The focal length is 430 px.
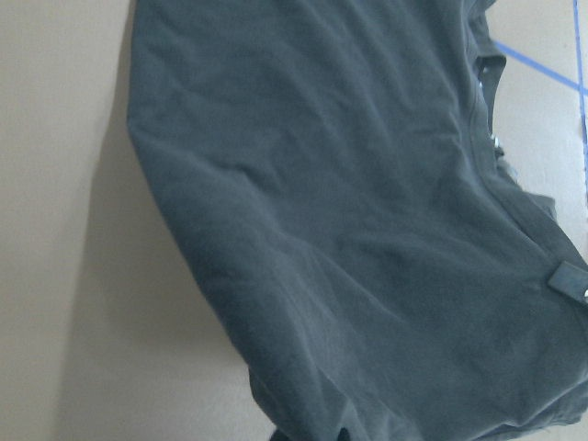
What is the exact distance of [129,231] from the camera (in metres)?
0.259

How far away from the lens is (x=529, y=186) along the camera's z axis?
0.487m

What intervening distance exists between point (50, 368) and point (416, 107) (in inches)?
13.39

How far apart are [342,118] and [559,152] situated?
34.7 centimetres

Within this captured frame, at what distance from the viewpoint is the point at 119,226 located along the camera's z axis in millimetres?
257

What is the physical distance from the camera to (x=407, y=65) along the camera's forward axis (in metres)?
0.387

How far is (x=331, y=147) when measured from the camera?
32.9 cm

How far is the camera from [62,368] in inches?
9.24

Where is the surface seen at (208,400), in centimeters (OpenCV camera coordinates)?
(-5.5, 11.4, 27.4)

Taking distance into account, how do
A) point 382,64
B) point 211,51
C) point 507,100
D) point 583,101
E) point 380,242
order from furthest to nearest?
point 583,101 → point 507,100 → point 382,64 → point 380,242 → point 211,51

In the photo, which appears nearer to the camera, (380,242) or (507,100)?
(380,242)

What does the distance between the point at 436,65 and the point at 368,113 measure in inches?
4.23

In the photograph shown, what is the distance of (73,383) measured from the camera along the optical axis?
0.237 m

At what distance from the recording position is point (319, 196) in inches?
12.63

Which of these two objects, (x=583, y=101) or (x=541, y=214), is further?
(x=583, y=101)

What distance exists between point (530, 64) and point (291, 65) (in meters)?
0.355

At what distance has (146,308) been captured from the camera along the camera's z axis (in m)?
0.260

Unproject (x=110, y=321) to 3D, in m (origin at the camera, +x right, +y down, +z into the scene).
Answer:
(-0.107, 0.057, 0.249)

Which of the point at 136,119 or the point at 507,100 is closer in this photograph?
the point at 136,119

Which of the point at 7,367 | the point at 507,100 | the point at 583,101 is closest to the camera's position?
the point at 7,367

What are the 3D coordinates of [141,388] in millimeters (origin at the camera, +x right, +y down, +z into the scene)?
(-91, 98, 254)

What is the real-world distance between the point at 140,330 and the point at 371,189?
20.0 centimetres

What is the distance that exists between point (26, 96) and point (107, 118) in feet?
0.142
